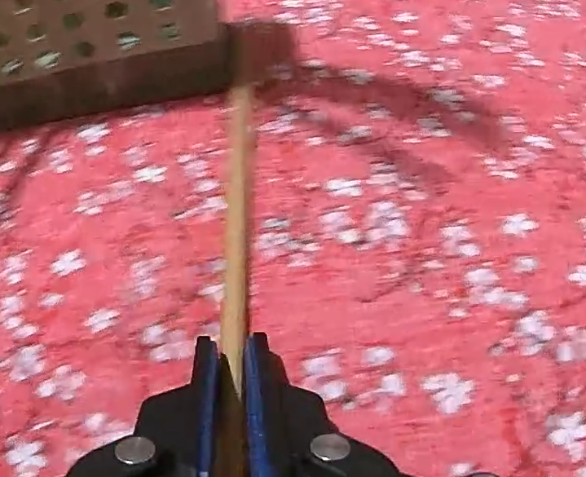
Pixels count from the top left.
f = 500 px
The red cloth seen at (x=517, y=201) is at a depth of 156 mm.
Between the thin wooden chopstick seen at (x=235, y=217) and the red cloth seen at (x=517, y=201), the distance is 94 mm.
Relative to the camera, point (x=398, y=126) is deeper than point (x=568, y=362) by 59 mm.
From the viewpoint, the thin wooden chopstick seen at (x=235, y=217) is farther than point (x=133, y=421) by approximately 39 mm.
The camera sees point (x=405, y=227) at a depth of 154 mm.
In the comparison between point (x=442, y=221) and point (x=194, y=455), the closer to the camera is point (x=194, y=455).
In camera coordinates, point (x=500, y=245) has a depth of 147 mm.
